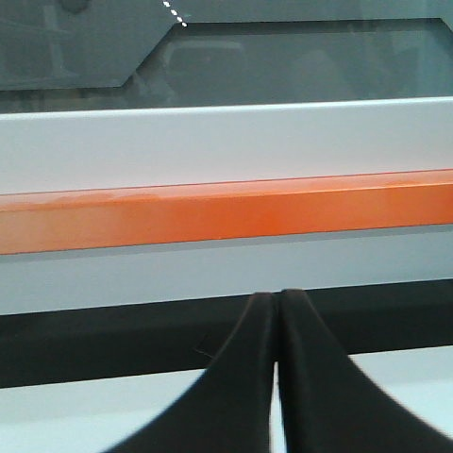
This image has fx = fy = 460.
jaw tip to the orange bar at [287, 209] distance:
0.103m
